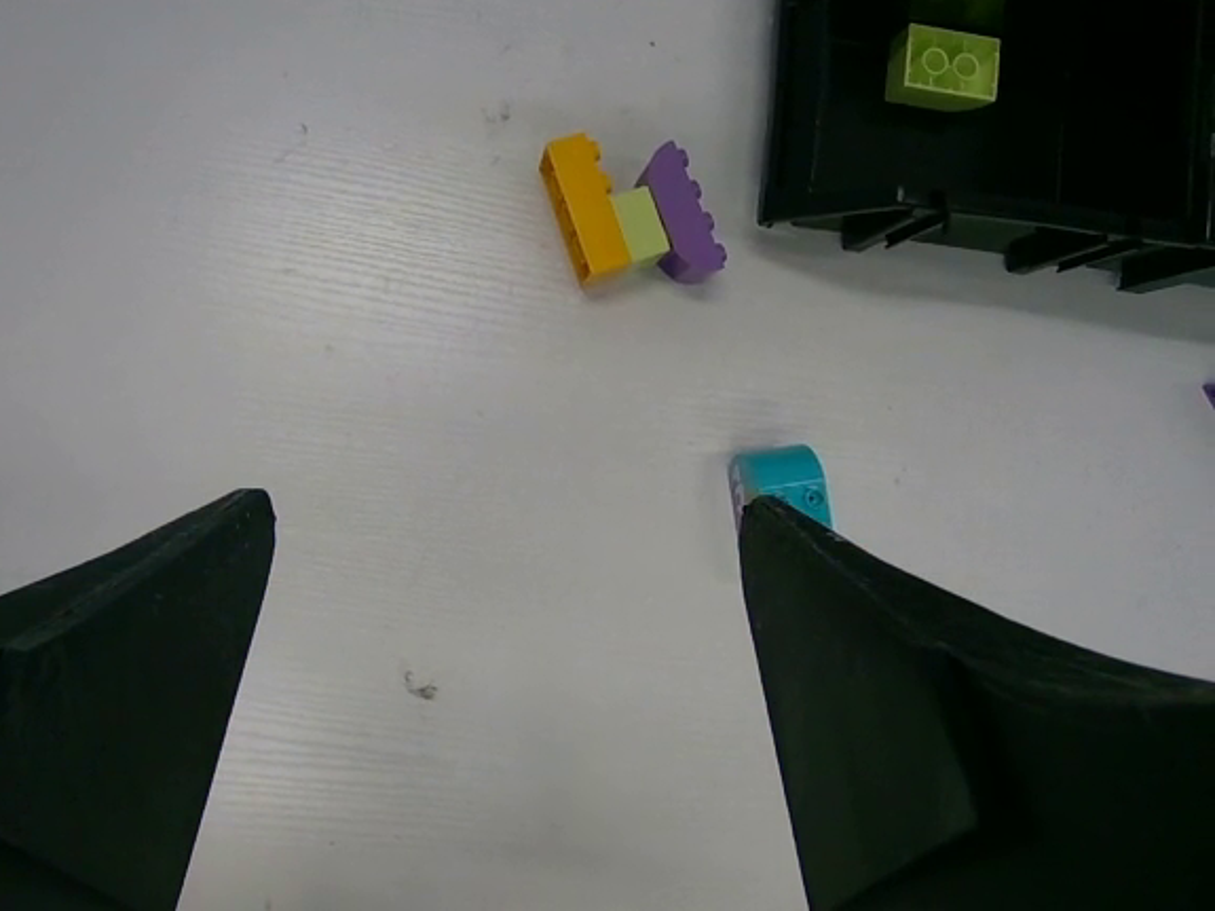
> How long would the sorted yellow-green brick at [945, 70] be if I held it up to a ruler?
Roughly 5.3 centimeters at its longest.
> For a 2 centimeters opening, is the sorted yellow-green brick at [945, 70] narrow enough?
No
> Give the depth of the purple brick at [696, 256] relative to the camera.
The depth is 37.2 centimeters.
